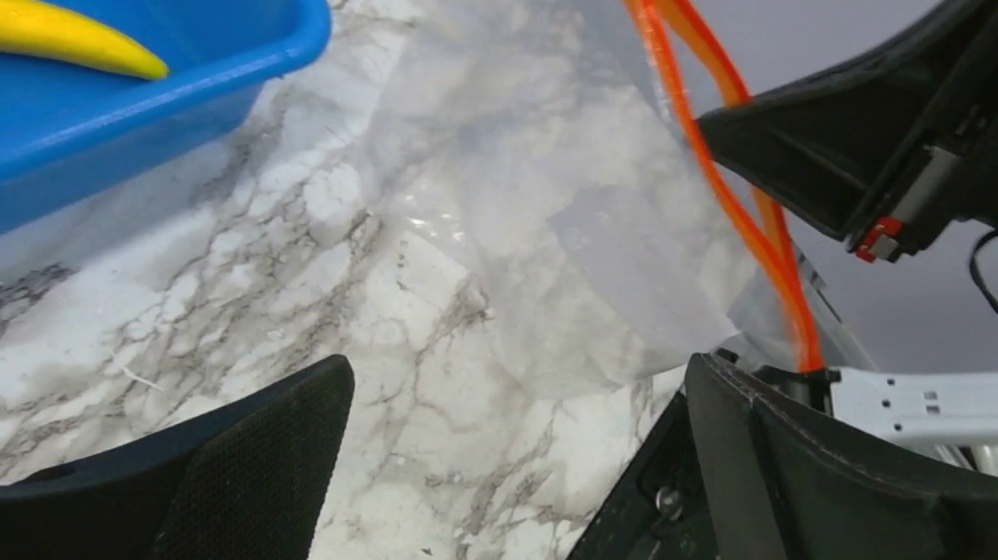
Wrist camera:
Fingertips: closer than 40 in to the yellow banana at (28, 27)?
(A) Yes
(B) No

(A) Yes

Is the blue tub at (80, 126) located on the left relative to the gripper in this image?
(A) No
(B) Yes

(B) Yes

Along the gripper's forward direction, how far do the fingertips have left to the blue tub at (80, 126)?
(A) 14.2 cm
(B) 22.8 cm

(A) 14.2 cm

